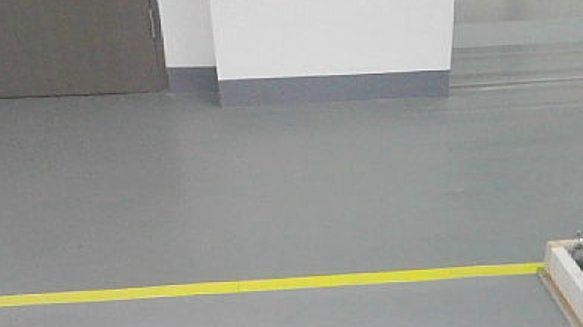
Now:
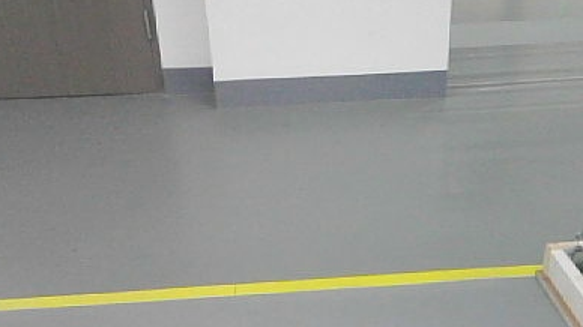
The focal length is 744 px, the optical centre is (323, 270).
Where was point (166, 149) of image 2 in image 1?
[169, 147]
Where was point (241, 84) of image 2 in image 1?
[245, 83]
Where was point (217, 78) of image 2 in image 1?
[221, 77]
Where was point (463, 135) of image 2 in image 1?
[465, 134]
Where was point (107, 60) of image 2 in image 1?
[111, 60]
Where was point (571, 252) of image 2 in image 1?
[572, 250]
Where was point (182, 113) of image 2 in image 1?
[186, 112]
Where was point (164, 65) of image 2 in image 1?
[168, 64]
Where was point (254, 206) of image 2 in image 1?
[257, 204]
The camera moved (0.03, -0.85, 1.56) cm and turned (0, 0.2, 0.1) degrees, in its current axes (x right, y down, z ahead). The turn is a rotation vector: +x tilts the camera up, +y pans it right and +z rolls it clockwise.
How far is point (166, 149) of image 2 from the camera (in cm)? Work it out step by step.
Match in image 1: (169, 147)
Lens distortion: small
Without the rotation = (169, 147) rotated by (0, -0.2, -0.1) degrees = (166, 147)
Parallax in y = 147 - 149 = -2 px, too small to triangulate
Depth by eye ≈ 269.7 cm
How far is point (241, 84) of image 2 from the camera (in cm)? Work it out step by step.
Match in image 1: (245, 83)
Lens distortion: small
Without the rotation = (245, 83) rotated by (0, -0.2, -0.1) degrees = (242, 83)
Parallax in x = 242 - 241 = 1 px, too small to triangulate
Depth by eye ≈ 303.5 cm
